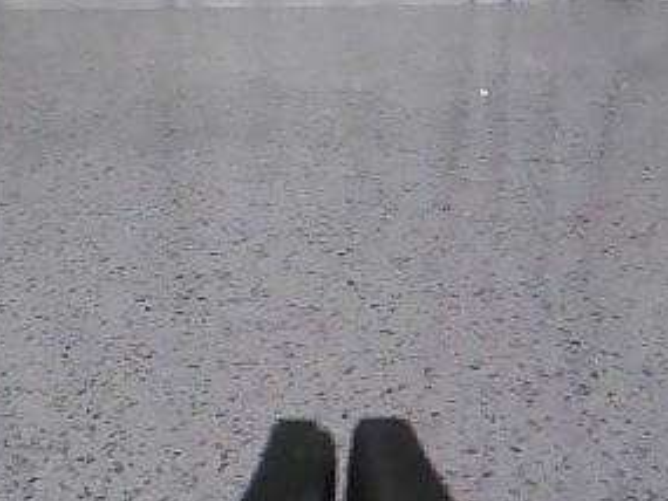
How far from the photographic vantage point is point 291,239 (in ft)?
1.372

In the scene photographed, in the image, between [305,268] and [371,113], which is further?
[371,113]

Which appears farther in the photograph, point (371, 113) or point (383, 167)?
point (371, 113)

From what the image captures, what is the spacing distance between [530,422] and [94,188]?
9.17 inches

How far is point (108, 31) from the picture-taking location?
71.3 cm

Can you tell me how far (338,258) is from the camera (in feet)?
1.321

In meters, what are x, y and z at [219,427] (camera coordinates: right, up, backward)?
(-0.030, -0.046, -0.309)

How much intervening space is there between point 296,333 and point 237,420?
50mm

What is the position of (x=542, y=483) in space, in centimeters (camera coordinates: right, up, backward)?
(5.0, -5.6, -28.3)

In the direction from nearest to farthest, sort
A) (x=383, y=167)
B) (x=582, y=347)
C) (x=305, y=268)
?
(x=582, y=347) → (x=305, y=268) → (x=383, y=167)

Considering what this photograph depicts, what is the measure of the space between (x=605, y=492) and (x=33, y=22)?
0.562m

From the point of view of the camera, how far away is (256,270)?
1.300ft

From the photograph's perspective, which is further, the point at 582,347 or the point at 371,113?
the point at 371,113

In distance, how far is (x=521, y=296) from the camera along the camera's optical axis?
37.3cm

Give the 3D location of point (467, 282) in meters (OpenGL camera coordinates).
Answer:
(0.044, -0.010, -0.383)

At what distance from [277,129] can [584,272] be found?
0.638ft

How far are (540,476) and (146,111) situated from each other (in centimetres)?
33.7

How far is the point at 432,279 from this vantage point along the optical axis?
38.5 cm

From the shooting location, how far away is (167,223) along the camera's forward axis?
1.424 ft

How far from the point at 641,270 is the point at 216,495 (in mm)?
177

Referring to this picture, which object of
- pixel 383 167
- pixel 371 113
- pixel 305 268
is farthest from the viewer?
pixel 371 113

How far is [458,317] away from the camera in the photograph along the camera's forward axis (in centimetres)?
36.1

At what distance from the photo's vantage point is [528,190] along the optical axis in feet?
1.502
